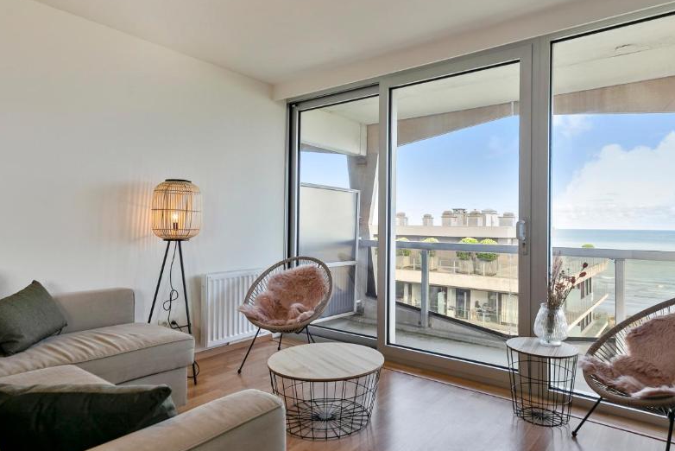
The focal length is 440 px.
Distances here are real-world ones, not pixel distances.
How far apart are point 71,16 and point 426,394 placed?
341 cm

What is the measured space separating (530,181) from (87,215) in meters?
3.01

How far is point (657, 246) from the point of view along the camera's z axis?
7.91ft

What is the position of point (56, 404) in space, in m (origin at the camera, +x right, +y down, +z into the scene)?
(-0.60, 0.39, 0.98)

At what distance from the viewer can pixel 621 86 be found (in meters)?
2.56

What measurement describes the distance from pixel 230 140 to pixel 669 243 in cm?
337

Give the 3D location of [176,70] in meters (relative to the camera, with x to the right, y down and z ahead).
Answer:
(-1.28, -1.24, 3.59)

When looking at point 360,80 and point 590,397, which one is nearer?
point 590,397

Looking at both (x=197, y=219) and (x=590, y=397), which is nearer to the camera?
(x=590, y=397)

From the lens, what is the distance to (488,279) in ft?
10.2

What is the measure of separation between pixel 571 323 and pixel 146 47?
3.61 m

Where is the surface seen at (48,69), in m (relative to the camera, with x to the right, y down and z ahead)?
(-1.84, -1.00, 2.92)

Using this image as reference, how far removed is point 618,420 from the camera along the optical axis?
7.87 ft

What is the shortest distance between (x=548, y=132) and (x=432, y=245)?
1184 millimetres

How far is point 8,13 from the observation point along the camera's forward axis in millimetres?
2766

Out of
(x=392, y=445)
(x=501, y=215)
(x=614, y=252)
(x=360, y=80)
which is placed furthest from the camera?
(x=360, y=80)

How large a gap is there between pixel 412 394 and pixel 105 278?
90.0 inches

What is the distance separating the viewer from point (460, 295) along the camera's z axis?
3273mm

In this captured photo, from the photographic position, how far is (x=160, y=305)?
3515mm

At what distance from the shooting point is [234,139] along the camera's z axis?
4.00m

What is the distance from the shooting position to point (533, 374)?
2.77 metres

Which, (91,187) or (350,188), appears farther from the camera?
(350,188)

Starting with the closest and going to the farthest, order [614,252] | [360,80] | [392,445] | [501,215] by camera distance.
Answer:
[392,445], [614,252], [501,215], [360,80]
